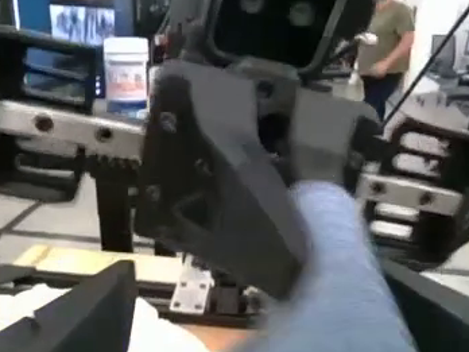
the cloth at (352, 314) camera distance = 7.5 centimetres
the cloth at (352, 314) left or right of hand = right
